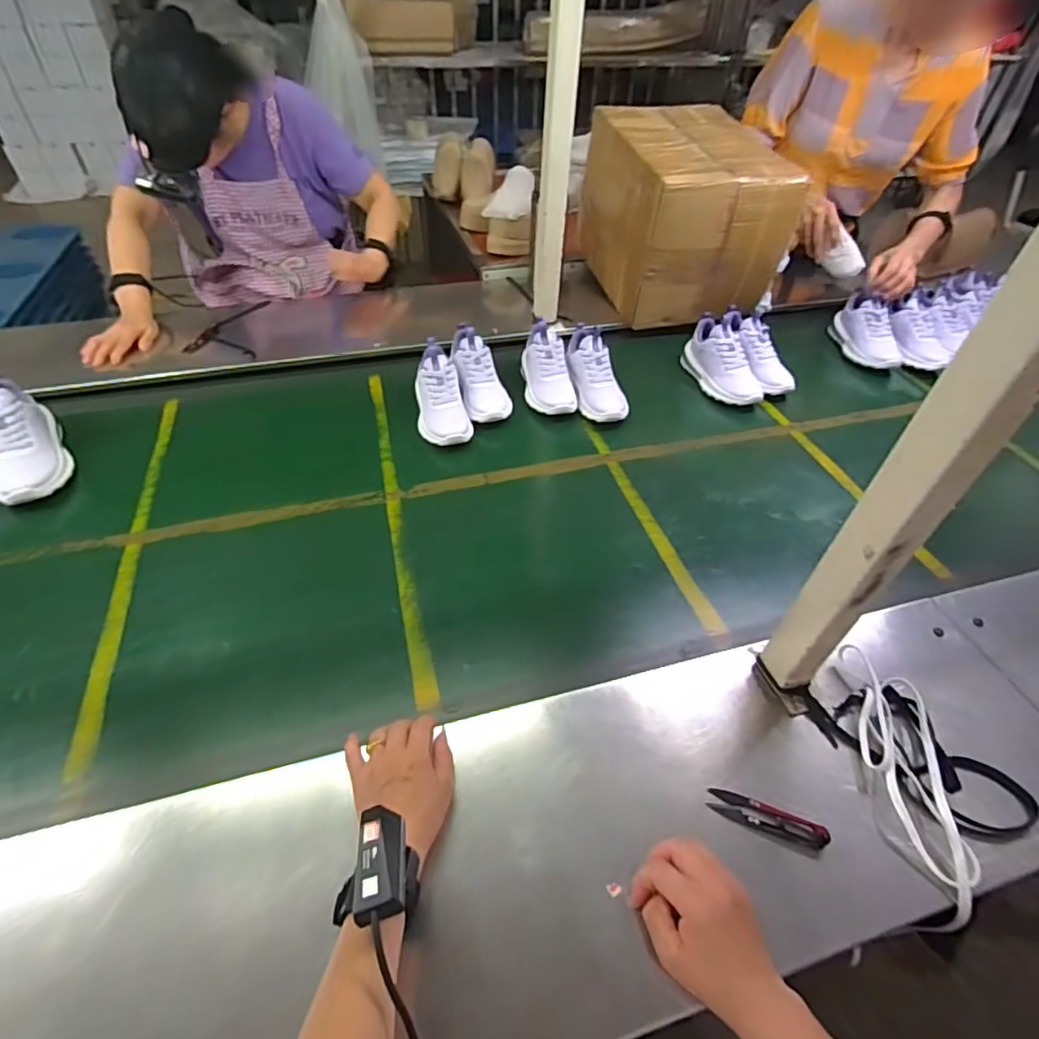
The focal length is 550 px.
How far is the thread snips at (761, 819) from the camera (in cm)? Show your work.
Edge pixels: (707, 793), (830, 840)
Physical span ≈ 12.0 cm
Span in pixels = √((830 - 707)² + (840 - 793)²) = 132 px
Depth = focal length · physical span / span in pixels = 550 · 12.0 / 132 = 50.0 cm
